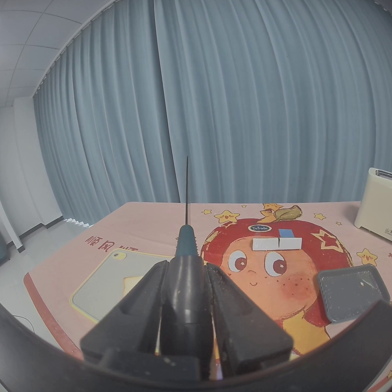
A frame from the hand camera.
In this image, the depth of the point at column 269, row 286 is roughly 21.6 centimeters.
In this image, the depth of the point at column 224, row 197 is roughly 109.3 centimeters.
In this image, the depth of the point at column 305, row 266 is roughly 23.1 centimeters.
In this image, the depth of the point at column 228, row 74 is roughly 69.5 centimeters.
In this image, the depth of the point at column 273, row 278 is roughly 23.1 centimeters.
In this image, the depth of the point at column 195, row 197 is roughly 112.7 centimeters.
